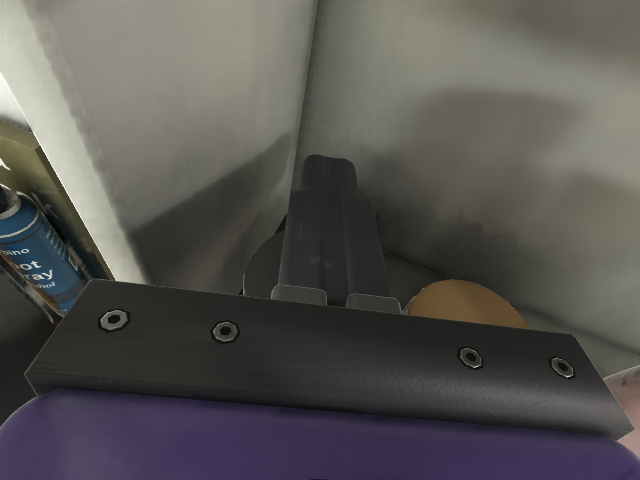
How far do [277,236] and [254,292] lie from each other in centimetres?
2.9

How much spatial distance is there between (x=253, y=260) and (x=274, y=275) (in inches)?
0.43

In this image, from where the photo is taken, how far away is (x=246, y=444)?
0.156 ft

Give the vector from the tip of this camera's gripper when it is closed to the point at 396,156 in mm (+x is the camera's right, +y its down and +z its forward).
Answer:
(34, -18, 22)

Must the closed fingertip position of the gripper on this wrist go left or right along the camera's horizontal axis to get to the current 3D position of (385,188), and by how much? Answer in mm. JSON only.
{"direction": "right", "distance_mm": 32}

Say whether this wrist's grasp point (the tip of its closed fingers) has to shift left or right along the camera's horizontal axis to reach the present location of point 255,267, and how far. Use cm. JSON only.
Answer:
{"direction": "left", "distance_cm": 2.8}

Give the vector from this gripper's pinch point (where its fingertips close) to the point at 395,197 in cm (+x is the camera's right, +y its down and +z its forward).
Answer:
(3.8, 0.0, 4.0)

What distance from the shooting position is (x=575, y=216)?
0.536 feet

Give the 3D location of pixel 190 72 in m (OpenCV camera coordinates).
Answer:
(-0.028, -0.036, 0.078)

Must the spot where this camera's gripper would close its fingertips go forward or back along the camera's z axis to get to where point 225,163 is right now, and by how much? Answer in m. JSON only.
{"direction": "back", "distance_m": 0.038}

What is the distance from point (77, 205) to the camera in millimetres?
78

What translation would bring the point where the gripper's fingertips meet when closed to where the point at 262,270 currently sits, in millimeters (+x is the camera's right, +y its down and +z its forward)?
(-25, 34, -4)

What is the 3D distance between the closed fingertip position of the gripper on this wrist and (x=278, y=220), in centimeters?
7.4

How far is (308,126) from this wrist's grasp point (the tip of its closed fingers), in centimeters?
4.3

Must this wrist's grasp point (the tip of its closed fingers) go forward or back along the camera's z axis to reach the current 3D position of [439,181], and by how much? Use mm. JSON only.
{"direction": "forward", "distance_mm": 23}

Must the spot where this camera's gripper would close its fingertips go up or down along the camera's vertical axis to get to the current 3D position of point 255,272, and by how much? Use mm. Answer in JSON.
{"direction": "down", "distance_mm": 35}

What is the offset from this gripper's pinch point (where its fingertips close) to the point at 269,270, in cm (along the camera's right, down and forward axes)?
(-2.2, 3.4, -0.4)

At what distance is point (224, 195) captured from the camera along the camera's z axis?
12.3 centimetres

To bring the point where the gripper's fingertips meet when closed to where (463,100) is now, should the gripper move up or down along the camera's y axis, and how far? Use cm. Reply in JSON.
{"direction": "up", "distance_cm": 3.3}
